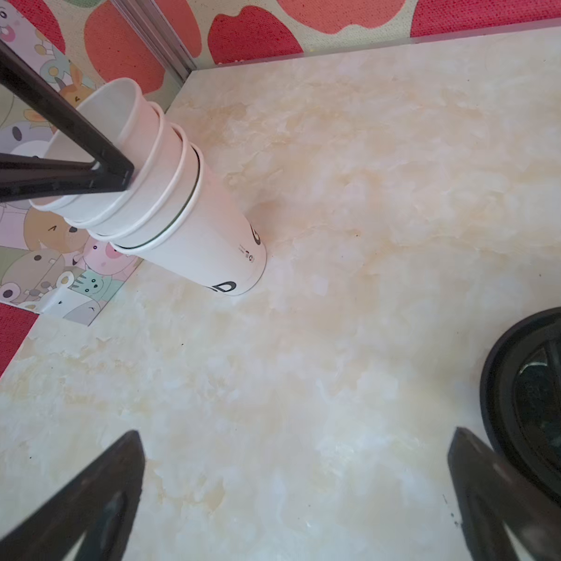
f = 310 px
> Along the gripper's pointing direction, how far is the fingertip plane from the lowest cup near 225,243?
Around 6.3 in forward.
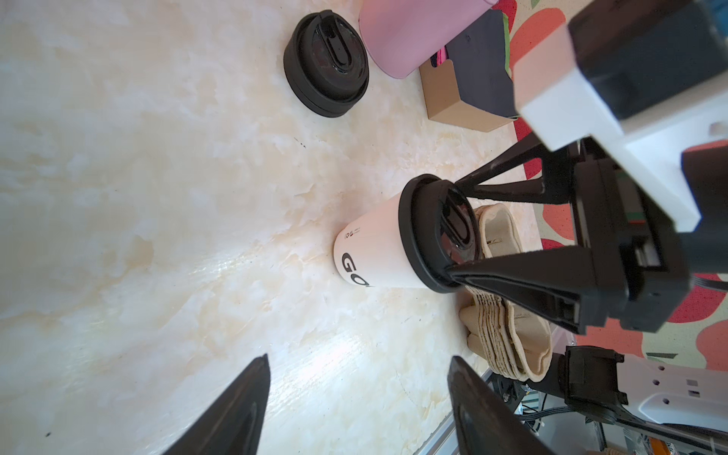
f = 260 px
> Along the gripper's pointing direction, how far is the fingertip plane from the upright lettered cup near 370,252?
Around 4.8 in forward.
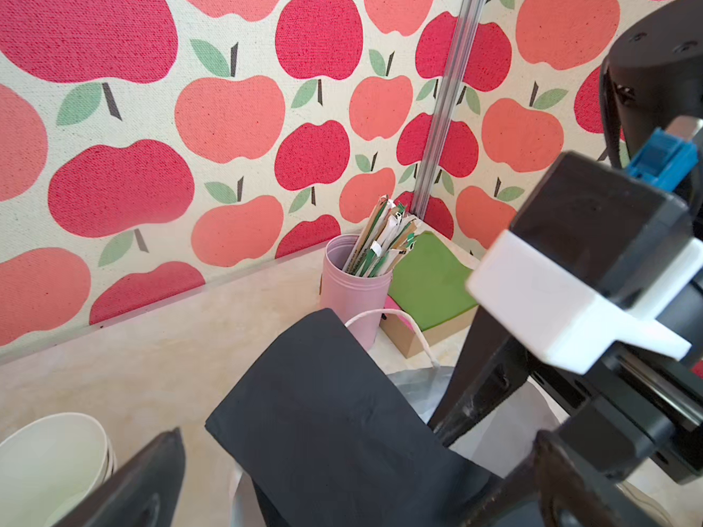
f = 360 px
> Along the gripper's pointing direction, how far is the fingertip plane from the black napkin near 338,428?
Around 2.3 in forward.
